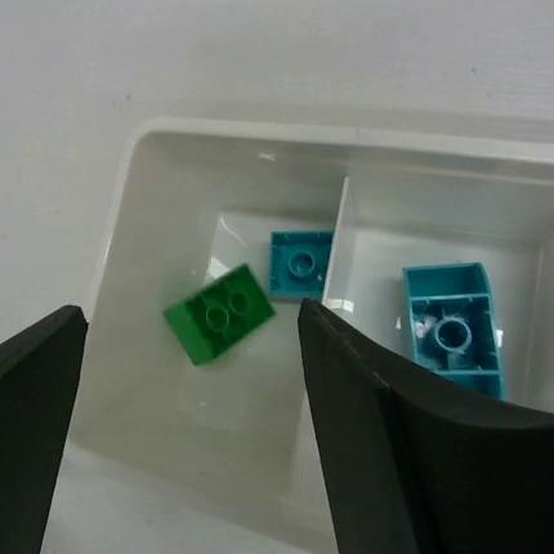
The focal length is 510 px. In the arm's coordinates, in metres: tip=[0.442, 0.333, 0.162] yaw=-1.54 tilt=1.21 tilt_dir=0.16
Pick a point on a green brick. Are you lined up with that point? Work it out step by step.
Green brick: pixel (213, 318)
Where the gripper would land if lowered vertically: (280, 356)
Error right in the image: about -0.028 m
Error up in the image: about 0.018 m
Image right, in the arm's axes = (cos(yaw), sin(yaw)) = (cos(-1.54), sin(-1.54)) = (0.031, -1.000)
Image up, in the arm's axes = (-sin(yaw), cos(yaw)) = (1.000, 0.031)
Move = error right * image right + error up * image up = -0.028 * (0.031, -1.000) + 0.018 * (1.000, 0.031) = (0.017, 0.029) m
Goal = tip + move = (0.442, 0.333) + (0.017, 0.029) = (0.459, 0.362) m
Length of the move = sqrt(0.017^2 + 0.029^2) = 0.034 m
Lined up (within 0.02 m)? 0.034 >= 0.02, so no
